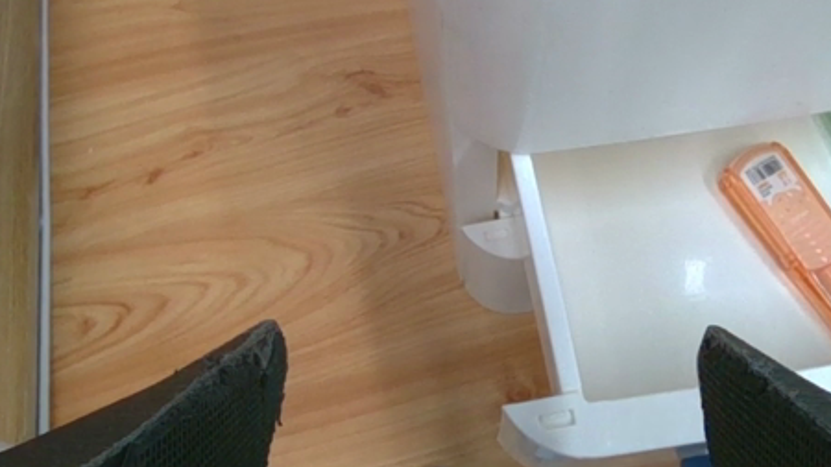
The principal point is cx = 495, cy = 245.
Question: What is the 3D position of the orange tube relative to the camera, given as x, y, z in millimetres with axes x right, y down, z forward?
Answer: (109, 1, 273)

